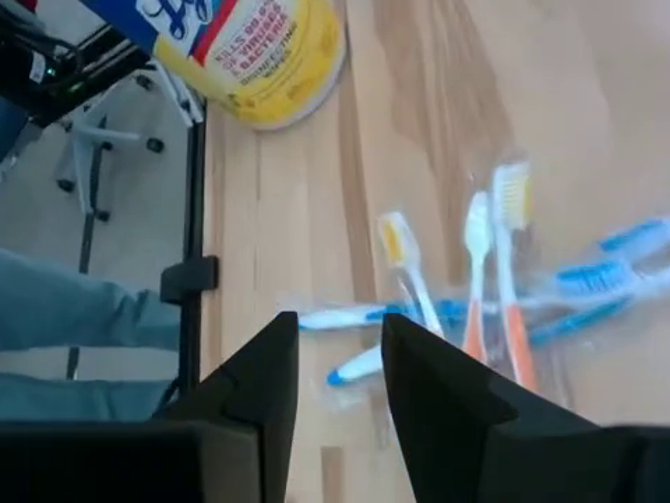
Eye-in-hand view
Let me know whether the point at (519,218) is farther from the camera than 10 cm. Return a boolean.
true

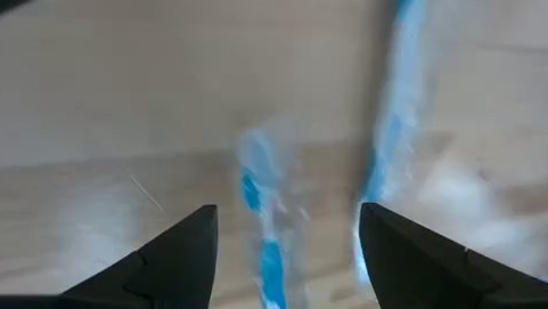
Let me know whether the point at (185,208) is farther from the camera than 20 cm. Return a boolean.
false

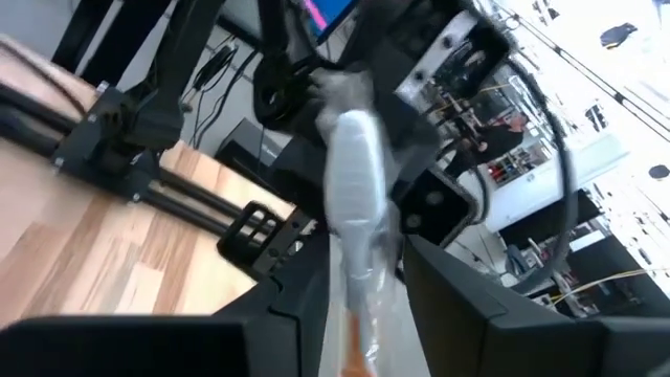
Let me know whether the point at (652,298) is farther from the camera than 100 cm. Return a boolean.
true

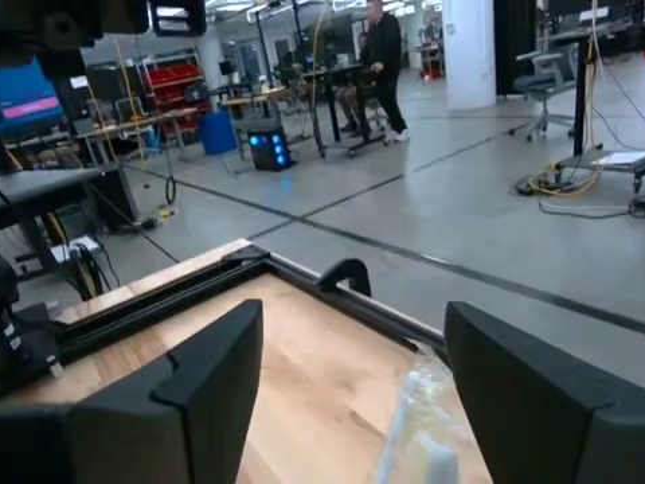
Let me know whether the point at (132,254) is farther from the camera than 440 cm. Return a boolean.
false

